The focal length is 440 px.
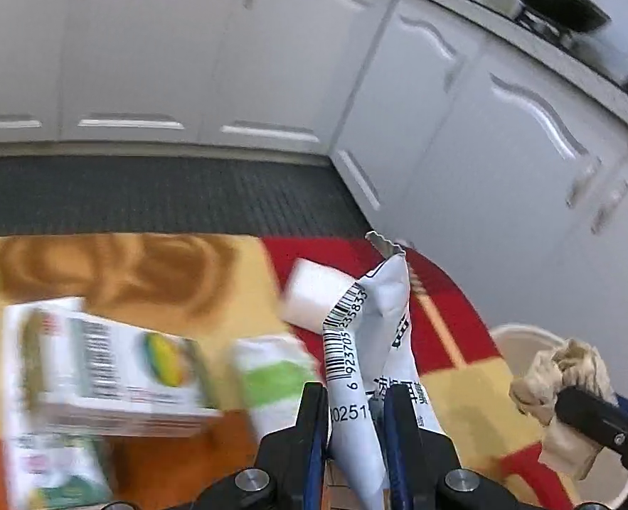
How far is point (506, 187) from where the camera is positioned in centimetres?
84.0

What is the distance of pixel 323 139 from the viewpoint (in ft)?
4.913

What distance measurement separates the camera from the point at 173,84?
1.185 meters

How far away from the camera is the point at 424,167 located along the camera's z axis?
1085 millimetres

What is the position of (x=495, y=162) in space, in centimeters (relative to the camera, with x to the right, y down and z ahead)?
(38.0, -20.4, 86.3)

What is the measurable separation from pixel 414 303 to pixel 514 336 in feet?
0.737

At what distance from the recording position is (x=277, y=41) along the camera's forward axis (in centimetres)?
119.1

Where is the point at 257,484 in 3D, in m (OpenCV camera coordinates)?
(-0.011, 0.040, 0.070)

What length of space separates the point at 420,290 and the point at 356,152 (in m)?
1.060

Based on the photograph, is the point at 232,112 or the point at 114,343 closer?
the point at 114,343

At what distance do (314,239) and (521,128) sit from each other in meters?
0.628

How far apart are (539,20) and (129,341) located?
1.302 meters

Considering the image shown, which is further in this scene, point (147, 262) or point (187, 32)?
point (187, 32)

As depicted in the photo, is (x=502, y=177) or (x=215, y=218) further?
(x=215, y=218)

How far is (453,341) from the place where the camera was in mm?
353

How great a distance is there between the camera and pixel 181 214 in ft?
3.844

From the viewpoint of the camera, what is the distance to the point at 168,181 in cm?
125.8

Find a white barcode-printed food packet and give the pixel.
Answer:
(371, 398)
